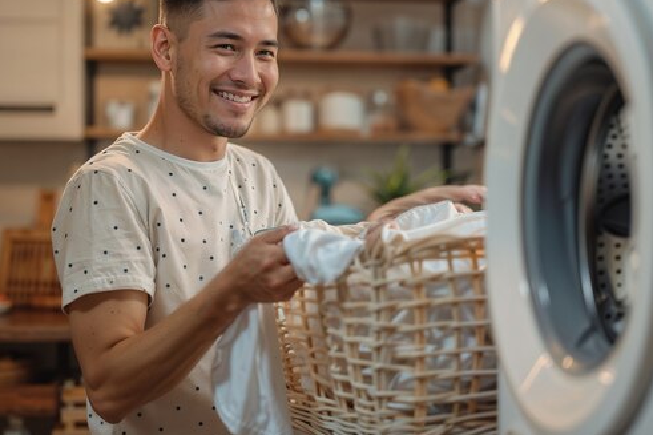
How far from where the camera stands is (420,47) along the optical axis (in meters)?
3.45

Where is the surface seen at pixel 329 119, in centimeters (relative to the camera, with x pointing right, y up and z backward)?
(1, 34, -328)

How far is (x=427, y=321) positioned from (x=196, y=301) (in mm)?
316

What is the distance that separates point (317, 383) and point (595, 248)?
36cm

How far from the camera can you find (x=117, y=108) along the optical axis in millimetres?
3262

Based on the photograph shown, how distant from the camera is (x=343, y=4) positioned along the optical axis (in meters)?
3.28

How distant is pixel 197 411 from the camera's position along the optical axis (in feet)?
4.62

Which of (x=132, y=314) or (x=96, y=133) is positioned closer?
(x=132, y=314)

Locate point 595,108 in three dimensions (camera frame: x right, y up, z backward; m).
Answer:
(0.26, 0.11, -0.93)

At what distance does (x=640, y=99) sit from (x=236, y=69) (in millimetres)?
853

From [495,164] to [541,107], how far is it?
0.08m

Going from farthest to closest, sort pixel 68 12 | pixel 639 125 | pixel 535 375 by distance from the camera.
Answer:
pixel 68 12 → pixel 535 375 → pixel 639 125

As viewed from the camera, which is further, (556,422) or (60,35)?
(60,35)

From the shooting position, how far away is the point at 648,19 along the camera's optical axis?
0.68 m

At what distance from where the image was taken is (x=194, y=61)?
143cm

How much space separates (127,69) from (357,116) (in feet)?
2.82

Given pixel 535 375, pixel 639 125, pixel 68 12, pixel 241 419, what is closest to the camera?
pixel 639 125

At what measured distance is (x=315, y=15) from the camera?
323 centimetres

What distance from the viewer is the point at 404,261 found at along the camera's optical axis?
0.93 metres

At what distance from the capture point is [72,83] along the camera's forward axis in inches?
124

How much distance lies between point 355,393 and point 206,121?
59 cm

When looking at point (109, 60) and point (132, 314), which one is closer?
point (132, 314)

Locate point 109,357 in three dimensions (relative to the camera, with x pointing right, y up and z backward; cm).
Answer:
(-28, -18, -125)
